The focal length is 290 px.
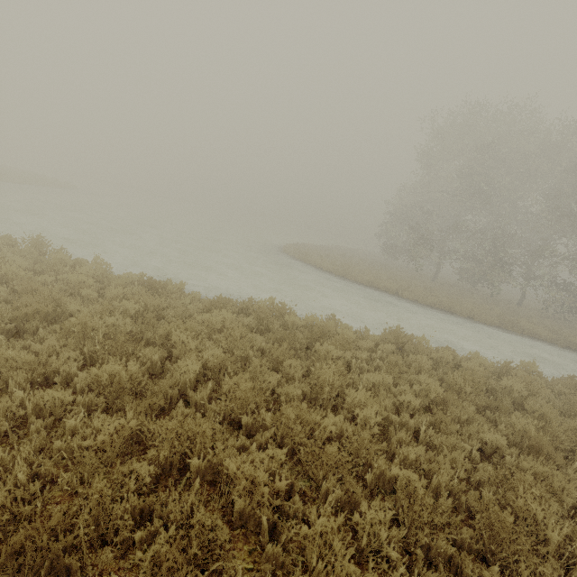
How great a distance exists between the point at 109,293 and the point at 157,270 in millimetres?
5439

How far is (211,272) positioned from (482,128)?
25.4m

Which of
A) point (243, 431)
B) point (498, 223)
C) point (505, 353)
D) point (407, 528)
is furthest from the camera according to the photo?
point (498, 223)

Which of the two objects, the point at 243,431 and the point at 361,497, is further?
the point at 243,431

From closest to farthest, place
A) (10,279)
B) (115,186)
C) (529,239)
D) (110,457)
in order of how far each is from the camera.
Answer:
(110,457) < (10,279) < (529,239) < (115,186)

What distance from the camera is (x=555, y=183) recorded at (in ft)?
68.4

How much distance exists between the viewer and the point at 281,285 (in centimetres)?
1512

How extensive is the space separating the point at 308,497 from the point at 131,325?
4.61 m

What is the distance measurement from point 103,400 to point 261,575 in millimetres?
2900

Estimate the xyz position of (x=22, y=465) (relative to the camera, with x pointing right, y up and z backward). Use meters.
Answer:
(-2.74, -1.83, -2.98)

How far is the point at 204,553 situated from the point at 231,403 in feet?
6.30

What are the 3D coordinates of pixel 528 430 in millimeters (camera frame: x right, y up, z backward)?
(4363, -2578, -5238)

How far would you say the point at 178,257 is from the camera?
51.9ft

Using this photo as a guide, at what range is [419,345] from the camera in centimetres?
866

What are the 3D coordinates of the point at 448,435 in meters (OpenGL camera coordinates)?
(2.88, -2.64, -5.20)

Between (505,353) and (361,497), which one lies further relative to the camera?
(505,353)

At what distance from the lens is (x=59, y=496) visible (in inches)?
118

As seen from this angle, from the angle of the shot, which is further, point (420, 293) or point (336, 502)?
point (420, 293)

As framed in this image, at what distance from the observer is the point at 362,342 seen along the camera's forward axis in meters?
8.22

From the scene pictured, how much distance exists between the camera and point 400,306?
16.6 meters

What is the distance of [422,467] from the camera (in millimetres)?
4316

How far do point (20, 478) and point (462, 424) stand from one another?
6909 mm

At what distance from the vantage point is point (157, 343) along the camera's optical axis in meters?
5.80
